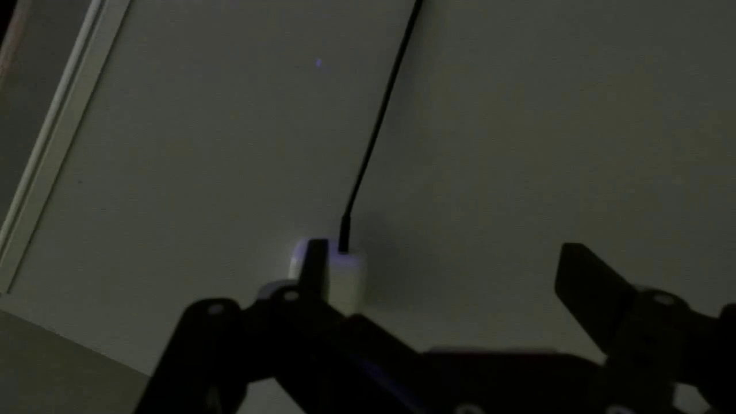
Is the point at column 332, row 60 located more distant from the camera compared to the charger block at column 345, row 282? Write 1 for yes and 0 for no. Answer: 0
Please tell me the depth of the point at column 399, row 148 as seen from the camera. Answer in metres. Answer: 0.251 metres
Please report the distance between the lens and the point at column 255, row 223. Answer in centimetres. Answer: 26.4 centimetres
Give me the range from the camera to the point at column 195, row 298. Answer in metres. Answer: 0.280 metres
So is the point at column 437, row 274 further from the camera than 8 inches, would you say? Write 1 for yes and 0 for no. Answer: 1
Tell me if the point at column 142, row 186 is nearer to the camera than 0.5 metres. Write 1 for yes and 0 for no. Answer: 1
